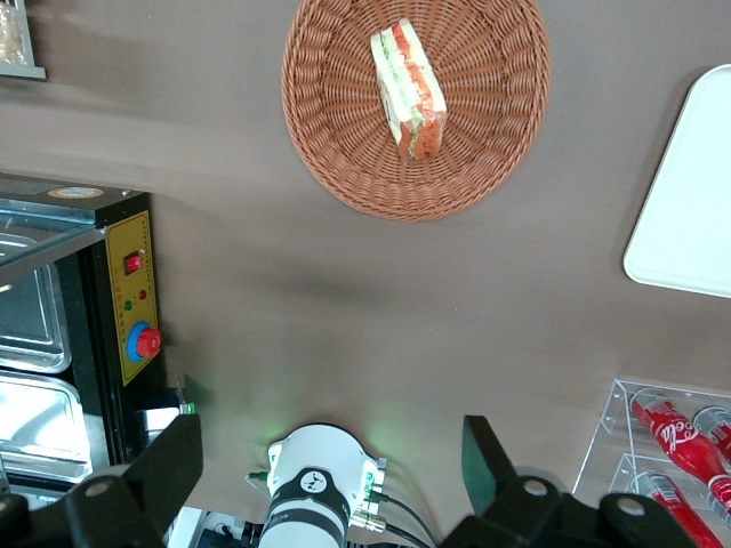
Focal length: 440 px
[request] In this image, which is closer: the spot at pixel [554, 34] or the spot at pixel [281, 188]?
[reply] The spot at pixel [554, 34]
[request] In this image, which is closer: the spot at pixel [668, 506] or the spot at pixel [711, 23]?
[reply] The spot at pixel [711, 23]
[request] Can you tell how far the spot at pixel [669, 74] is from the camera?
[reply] 499 mm
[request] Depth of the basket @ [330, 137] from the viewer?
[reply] 549 mm
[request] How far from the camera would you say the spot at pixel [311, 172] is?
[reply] 528 mm
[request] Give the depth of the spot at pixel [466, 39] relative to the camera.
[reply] 497 mm
